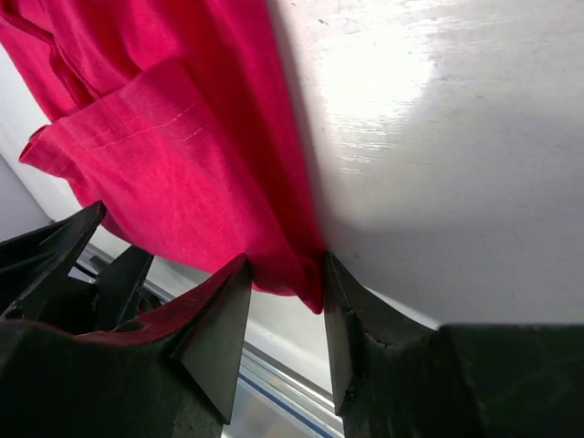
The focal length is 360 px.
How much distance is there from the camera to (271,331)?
0.24 metres

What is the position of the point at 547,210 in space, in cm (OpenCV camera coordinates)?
(5.7, -0.2, 8.2)

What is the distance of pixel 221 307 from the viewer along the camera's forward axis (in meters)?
0.10

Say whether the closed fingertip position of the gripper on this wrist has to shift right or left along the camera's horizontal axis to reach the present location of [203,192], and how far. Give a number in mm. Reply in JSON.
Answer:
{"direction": "left", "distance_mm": 37}

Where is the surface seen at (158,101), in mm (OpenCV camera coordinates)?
(-46, -38, 117)

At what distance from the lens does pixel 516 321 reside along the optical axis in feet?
0.34

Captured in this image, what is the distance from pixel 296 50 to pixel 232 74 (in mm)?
22

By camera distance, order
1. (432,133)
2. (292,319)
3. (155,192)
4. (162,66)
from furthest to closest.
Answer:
1. (292,319)
2. (155,192)
3. (162,66)
4. (432,133)

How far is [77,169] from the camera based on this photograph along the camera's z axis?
0.23 m

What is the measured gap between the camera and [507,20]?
0.219 ft

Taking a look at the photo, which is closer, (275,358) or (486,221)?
(486,221)

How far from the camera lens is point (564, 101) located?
0.224 ft

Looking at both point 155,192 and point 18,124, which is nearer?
point 155,192

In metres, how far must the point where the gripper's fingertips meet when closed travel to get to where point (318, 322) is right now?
0.06

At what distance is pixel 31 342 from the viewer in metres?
0.03

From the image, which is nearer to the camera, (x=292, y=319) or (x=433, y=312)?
(x=433, y=312)

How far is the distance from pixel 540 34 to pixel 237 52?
7.5 centimetres

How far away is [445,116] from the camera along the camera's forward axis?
0.277ft

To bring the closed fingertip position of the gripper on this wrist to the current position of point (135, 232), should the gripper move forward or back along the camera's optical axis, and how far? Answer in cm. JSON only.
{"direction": "forward", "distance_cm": 7.7}

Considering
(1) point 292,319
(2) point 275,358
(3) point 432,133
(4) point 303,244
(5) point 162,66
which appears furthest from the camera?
(2) point 275,358

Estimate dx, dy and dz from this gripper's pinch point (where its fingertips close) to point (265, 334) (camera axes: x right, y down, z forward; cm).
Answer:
(-1.9, 6.5, 10.6)

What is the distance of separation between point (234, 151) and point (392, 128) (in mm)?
52

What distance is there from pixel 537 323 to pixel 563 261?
0.081ft

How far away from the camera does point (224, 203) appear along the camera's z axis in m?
0.13

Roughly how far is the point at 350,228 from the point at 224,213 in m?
0.06

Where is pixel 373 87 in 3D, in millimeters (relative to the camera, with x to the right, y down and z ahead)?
(19, -34, 92)

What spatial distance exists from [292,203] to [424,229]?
0.152 feet
